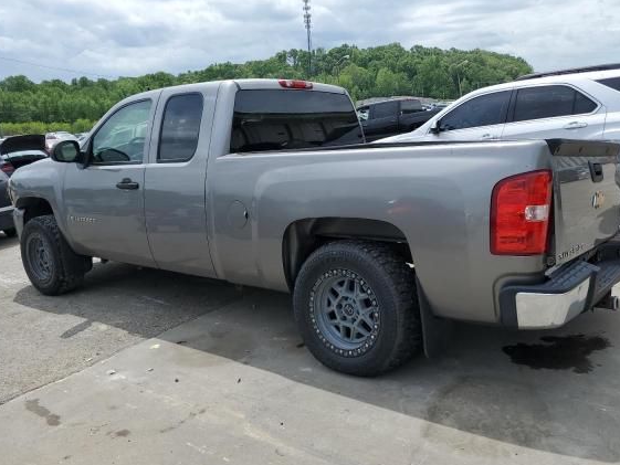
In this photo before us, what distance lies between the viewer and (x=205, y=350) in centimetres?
418

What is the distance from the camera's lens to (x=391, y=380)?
347 centimetres

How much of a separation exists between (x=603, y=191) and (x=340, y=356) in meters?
1.93

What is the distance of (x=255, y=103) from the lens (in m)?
4.43

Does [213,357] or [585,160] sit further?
[213,357]

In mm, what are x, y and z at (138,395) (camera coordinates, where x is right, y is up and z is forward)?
(-1065, -1018, 3553)

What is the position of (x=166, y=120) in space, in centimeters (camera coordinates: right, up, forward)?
(-116, 90, 465)

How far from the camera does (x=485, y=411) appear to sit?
3.03 m

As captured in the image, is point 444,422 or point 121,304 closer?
point 444,422

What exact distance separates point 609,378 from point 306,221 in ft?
6.68

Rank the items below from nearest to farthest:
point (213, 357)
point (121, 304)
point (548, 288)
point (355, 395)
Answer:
1. point (548, 288)
2. point (355, 395)
3. point (213, 357)
4. point (121, 304)

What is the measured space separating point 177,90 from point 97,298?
2.28 meters

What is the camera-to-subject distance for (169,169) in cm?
444

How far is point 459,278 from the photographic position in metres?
3.01

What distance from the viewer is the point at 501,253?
112 inches

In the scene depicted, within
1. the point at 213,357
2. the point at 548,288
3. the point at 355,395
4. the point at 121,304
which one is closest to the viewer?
the point at 548,288

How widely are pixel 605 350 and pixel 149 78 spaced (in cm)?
7845

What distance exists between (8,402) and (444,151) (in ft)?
10.1

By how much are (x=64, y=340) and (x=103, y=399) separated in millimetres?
1255

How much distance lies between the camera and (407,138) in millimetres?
7911

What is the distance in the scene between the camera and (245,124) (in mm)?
4340

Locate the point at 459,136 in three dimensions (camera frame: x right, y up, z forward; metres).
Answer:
(2.04, 1.32, 7.79)
